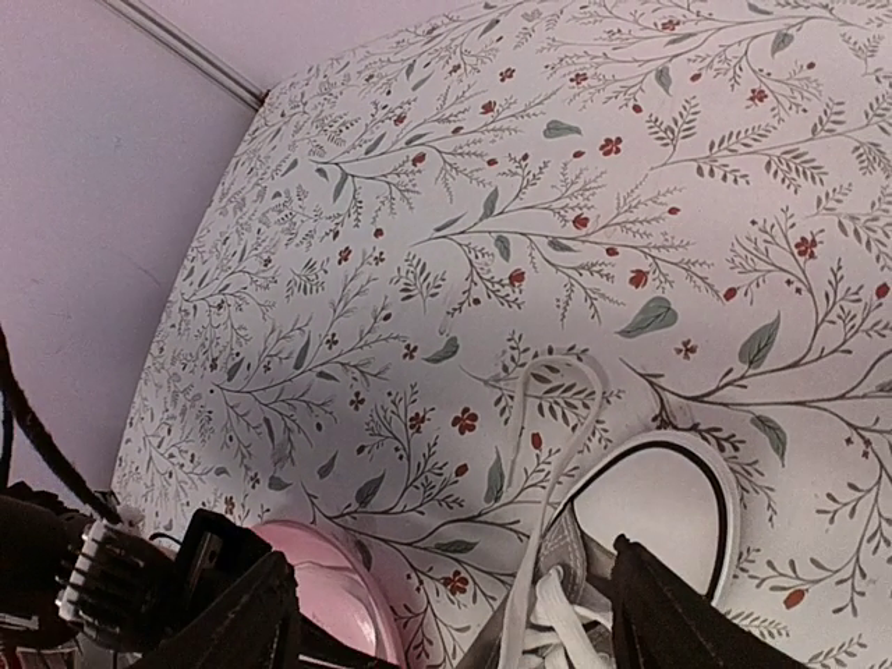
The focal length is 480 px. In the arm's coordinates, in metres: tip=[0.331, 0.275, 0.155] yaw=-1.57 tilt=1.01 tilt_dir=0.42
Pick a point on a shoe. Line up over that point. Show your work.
Shoe: pixel (661, 491)
Spot straight below the gripper: (595, 550)
Offset right in the image ≈ 0.029 m
Offset up in the image ≈ 0.020 m
Image right, in the arm's axes = (cos(yaw), sin(yaw)) = (cos(-1.57), sin(-1.57)) = (0.001, -1.000)
Image up, in the arm's axes = (-sin(yaw), cos(yaw)) = (1.000, 0.001)
Move = offset right × image right + offset up × image up = 0.029 × (0.001, -1.000) + 0.020 × (1.000, 0.001) = (0.020, -0.029) m
New position = tip + move = (0.331, 0.275) + (0.020, -0.029) = (0.351, 0.246) m
Distance to move = √(0.020² + (-0.029)²) = 0.035 m
Lined up before the move (within 0.02 m)? 0.035 ≥ 0.02, so no
